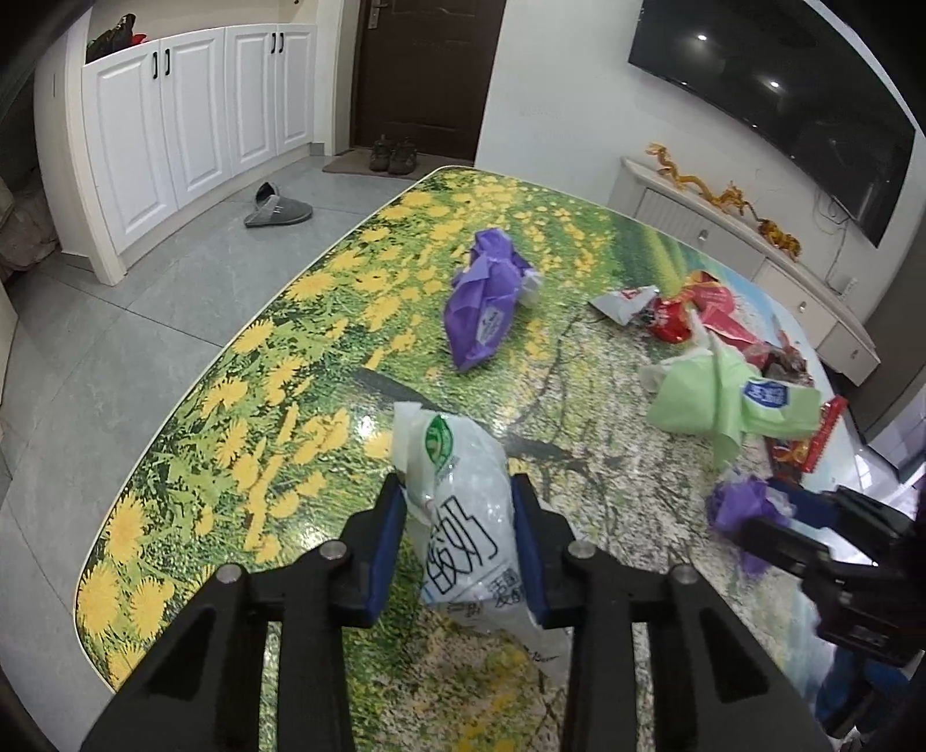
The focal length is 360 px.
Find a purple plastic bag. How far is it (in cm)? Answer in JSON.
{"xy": [480, 306], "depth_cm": 18.0}
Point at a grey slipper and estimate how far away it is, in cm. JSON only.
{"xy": [275, 210], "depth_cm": 110.1}
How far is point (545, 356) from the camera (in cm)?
20.6
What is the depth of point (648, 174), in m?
0.960
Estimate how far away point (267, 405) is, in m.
0.159
